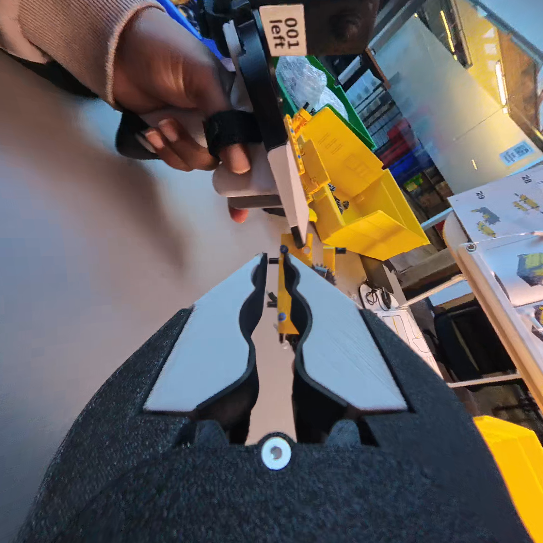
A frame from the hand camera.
distance camera to the spot at pixel (537,171): 0.366 meters
distance camera to the spot at pixel (455,35): 4.230 meters
the spot at pixel (473,361) depth estimate: 1.947 meters
the spot at pixel (473,361)–the spot at pixel (430,216) distance: 3.318 meters
distance camera to the spot at pixel (14,322): 0.133 meters
range to the spot at pixel (141,300): 0.182 meters
the spot at pixel (430,216) vs the spot at pixel (237,2) closest: the spot at pixel (237,2)
spatial distance the spot at pixel (455,35) to the spot at pixel (141,300): 6.247 meters
